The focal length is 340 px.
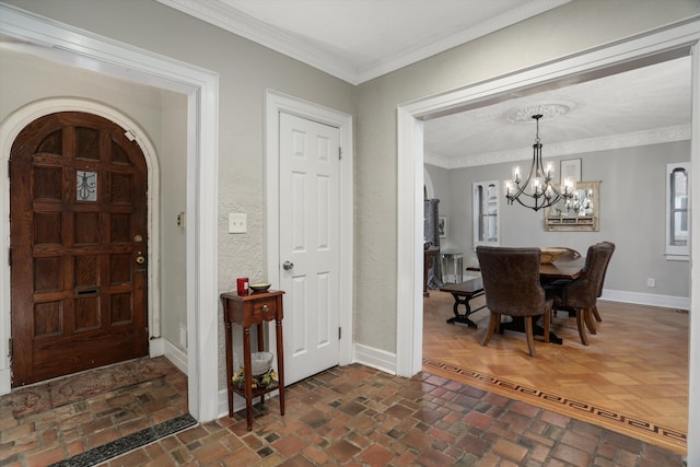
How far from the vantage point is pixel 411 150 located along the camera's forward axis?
2785mm

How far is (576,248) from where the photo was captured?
5.84 metres

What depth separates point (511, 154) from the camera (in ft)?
21.3

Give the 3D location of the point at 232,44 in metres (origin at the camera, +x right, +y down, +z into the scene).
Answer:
(-0.79, -1.27, 2.31)

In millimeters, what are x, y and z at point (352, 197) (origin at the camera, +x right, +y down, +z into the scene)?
(24, -322, 3076)

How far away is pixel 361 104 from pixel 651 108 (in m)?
3.80

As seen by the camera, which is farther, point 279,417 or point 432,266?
point 432,266

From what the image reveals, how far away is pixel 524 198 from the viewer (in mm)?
6348

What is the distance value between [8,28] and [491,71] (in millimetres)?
2610

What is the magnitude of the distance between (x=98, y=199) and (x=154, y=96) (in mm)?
1059

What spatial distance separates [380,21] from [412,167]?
3.46 ft

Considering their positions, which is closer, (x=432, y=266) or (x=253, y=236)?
(x=253, y=236)

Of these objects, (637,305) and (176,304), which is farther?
(637,305)

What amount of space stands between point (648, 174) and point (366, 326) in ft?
17.0

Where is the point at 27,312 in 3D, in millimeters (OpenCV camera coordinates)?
(-2411, 590, 2582)

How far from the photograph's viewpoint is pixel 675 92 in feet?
12.2

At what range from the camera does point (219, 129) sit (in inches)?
88.1

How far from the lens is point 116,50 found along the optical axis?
182 cm

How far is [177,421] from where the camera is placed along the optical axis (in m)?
2.17

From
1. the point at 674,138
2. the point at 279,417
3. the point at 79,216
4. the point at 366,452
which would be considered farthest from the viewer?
the point at 674,138

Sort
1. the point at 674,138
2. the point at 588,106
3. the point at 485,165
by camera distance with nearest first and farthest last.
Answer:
the point at 588,106 → the point at 674,138 → the point at 485,165

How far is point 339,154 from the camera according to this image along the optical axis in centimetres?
299

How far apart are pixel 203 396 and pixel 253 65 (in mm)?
2237
